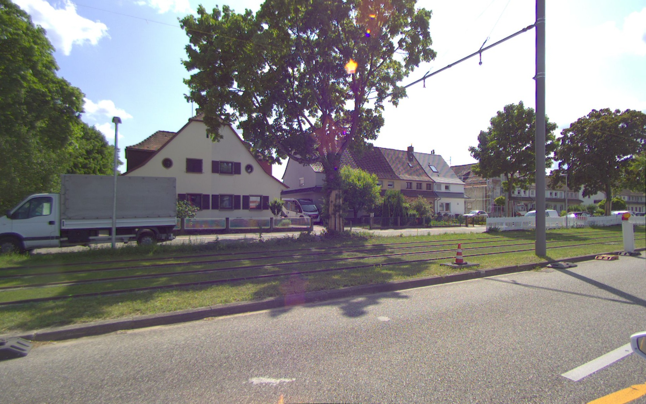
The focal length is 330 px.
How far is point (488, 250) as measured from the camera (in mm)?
12082

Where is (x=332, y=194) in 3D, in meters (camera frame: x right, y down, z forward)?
(0.39, -0.50, 17.87)

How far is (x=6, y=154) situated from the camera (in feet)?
53.3

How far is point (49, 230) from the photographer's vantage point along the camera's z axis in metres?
11.6

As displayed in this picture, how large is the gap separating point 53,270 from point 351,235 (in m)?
11.9

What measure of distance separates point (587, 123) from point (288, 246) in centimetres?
3581

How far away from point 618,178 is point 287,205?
37777 millimetres

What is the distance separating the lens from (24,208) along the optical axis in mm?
11281

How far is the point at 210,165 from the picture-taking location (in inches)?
1092

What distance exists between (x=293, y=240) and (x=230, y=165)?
54.3ft

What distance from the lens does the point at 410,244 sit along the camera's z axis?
557 inches

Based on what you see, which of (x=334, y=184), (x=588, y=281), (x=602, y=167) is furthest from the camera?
(x=602, y=167)

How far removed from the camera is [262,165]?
29.8 meters

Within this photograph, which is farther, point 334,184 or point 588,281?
point 334,184

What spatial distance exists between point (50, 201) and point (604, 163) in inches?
1825

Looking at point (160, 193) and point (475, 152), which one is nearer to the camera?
point (160, 193)

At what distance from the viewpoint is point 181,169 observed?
26.6 m

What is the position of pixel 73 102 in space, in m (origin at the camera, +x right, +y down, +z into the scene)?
(-9.04, -3.50, 11.86)

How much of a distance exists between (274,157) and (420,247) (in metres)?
13.0

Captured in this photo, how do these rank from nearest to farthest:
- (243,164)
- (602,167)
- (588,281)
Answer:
(588,281) → (243,164) → (602,167)

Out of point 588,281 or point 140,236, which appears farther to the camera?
point 140,236

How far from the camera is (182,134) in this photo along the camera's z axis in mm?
26634

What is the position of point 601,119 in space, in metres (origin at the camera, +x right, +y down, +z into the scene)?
(27.21, -8.09, 32.72)
